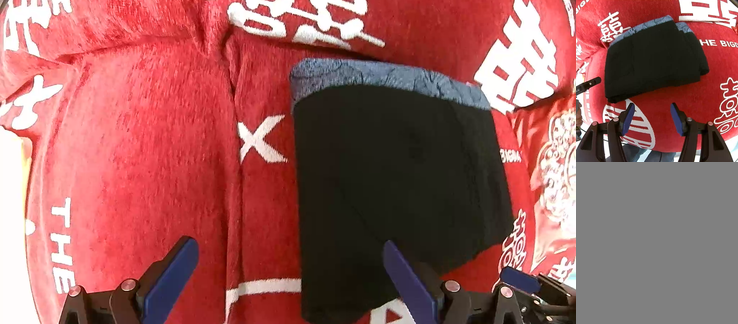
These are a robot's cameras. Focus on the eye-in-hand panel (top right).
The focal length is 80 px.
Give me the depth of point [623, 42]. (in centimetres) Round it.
19 cm

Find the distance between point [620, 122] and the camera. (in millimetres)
64 mm

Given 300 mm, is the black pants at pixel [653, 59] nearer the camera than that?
yes

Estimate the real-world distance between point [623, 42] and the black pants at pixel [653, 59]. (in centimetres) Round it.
12 cm

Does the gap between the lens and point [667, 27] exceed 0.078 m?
yes

